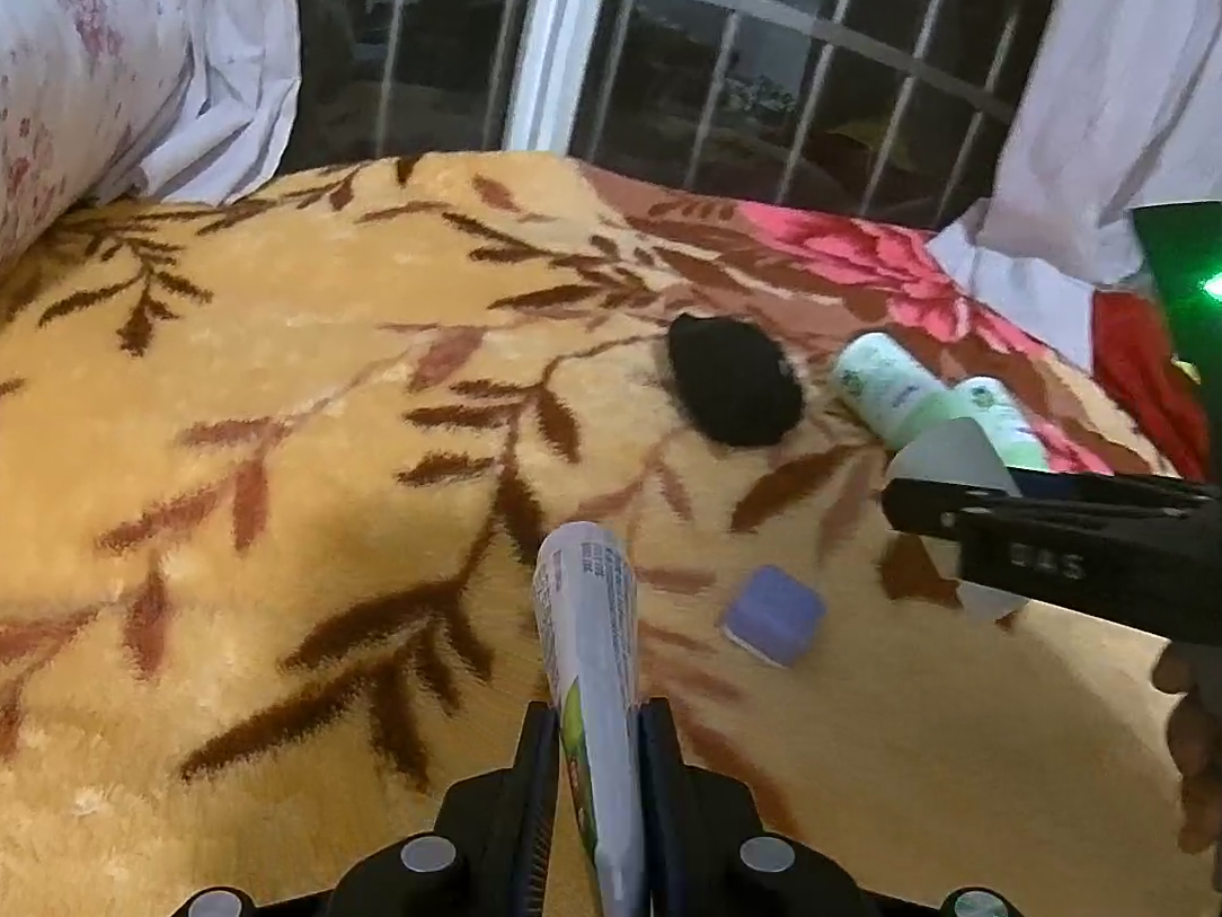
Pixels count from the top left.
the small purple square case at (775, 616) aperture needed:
3.1cm
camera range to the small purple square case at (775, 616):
23.3cm
